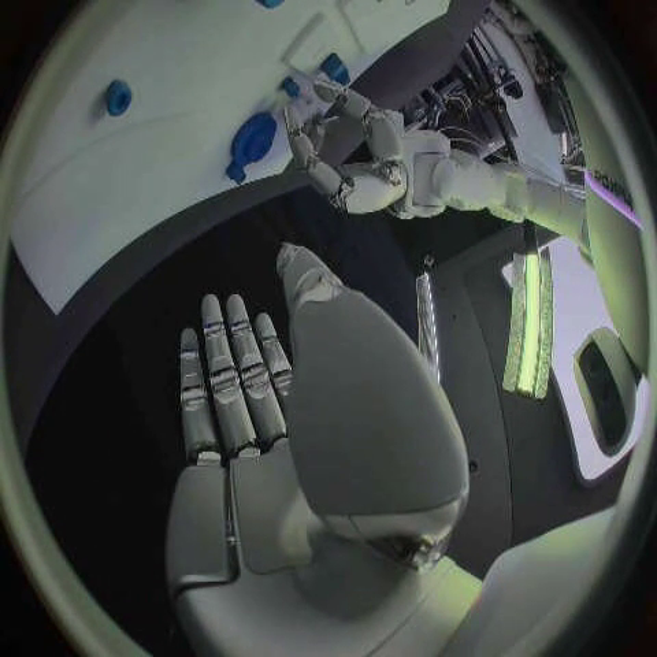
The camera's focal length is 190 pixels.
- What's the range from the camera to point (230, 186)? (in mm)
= 218
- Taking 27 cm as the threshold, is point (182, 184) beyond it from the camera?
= No
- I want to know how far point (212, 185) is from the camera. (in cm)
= 18.2
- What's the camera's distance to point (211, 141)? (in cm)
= 12.5
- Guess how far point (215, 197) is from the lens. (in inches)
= 9.1
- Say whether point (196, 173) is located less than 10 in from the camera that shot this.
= Yes
